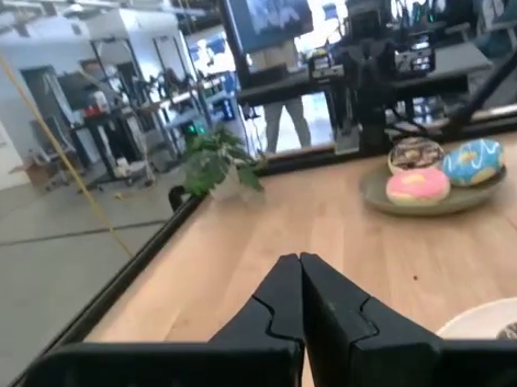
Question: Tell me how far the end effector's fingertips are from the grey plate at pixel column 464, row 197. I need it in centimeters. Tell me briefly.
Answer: 41.6 cm, roughly.

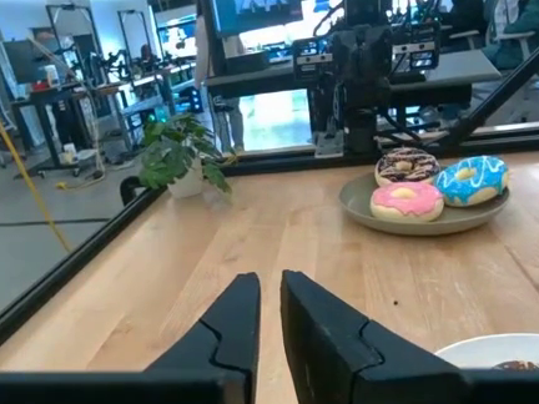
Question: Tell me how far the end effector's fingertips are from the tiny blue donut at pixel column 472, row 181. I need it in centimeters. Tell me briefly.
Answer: 44.8 cm, roughly.

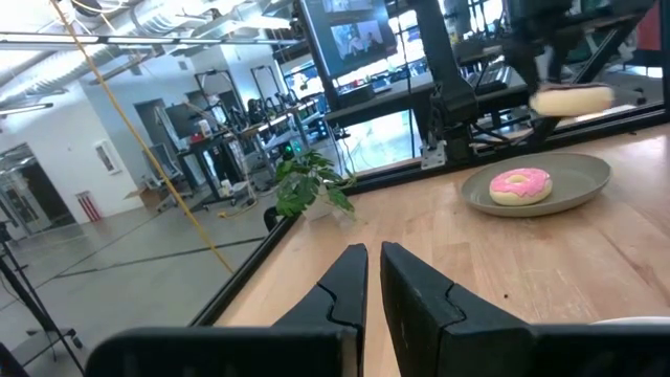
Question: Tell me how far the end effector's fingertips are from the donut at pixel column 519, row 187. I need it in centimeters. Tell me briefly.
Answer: 41.1 cm, roughly.

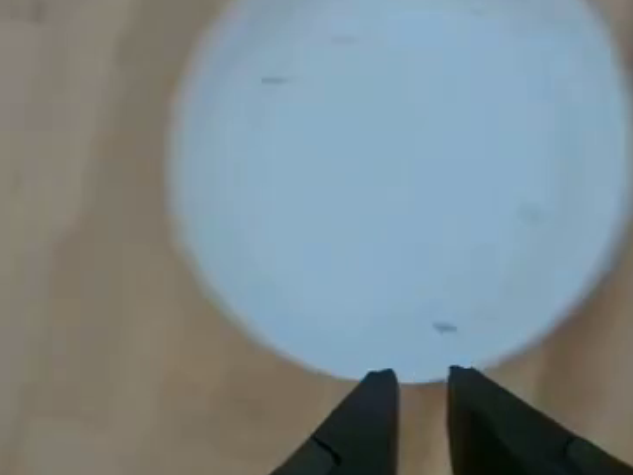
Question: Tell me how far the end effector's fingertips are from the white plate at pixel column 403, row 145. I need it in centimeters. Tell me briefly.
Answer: 16.4 cm, roughly.

